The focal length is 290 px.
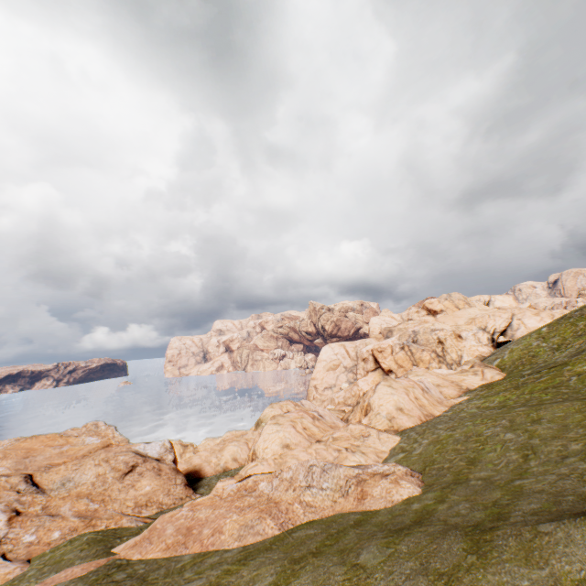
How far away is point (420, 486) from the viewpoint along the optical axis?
58.0 feet

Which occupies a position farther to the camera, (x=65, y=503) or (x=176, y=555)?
(x=65, y=503)

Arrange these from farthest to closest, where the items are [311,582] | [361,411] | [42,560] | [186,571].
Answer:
[361,411]
[42,560]
[186,571]
[311,582]

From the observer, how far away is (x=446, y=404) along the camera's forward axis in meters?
41.4

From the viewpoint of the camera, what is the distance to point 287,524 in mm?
16062

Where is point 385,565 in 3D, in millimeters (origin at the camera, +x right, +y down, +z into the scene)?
(3011, 8912, 9586)

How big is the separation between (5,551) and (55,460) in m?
18.3

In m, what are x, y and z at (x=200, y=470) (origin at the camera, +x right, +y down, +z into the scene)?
(-12.48, 24.04, 39.75)

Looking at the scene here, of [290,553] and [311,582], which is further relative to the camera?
[290,553]

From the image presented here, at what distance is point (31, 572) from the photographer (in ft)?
55.0

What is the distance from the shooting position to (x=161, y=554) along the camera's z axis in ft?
51.7

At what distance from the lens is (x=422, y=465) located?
2161 centimetres

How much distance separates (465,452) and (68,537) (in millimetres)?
29043

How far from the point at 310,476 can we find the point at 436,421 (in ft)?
65.6

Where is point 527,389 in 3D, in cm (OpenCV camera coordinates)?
(2780, 1144, 3469)

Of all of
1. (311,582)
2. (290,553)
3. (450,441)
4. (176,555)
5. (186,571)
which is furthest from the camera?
(450,441)

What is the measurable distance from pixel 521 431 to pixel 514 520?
1445 centimetres

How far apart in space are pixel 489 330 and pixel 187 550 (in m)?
83.0

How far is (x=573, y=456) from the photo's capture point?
599 inches

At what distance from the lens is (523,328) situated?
240 feet

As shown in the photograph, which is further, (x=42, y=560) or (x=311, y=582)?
(x=42, y=560)

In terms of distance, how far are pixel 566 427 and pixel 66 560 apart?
3190 centimetres

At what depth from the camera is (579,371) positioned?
109 feet
